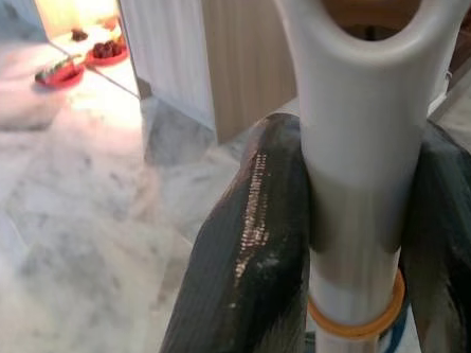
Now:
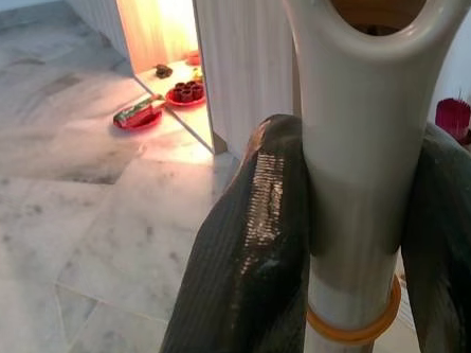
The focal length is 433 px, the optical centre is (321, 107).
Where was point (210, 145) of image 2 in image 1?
[135, 92]
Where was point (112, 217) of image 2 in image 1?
[50, 155]
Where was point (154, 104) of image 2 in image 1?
[75, 61]
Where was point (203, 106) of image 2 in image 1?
[125, 60]
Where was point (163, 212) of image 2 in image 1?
[98, 146]
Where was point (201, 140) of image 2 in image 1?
[126, 89]
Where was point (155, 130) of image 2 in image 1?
[79, 84]
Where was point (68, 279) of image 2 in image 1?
[16, 203]
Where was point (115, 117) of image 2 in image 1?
[37, 75]
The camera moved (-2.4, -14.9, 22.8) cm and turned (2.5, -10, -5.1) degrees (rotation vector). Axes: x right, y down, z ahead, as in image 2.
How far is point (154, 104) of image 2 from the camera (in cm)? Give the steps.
In image 1: (75, 61)
Lens distortion: small
Corrected for the turn = (75, 61) rotated by (-2.5, 10, 5.1) degrees = (171, 66)
Shift in y = 66 − 104 = -38 px
Pixels from centre = 66 − 107 = -41 px
Depth = (focal length × move down − pixels from centre × move ahead) ÷ shift = (433 × (-14.9) − (-41) × 22.8) ÷ (-38) = (-6451.7 − (-934.8)) ÷ (-38) = -5516.9 ÷ (-38) = 145.2 cm
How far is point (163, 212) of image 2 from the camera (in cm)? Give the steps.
In image 1: (98, 146)
Lens distortion: small
Corrected for the turn = (98, 146) rotated by (-2.5, 10, 5.1) degrees = (183, 146)
Shift in y = 146 − 212 = -66 px
Pixels from centre = 146 − 107 = 39 px
Depth = (focal length × move down − pixels from centre × move ahead) ÷ shift = (433 × (-14.9) − 39 × 22.8) ÷ (-66) = (-6451.7 − 889.2) ÷ (-66) = -7340.9 ÷ (-66) = 111.2 cm
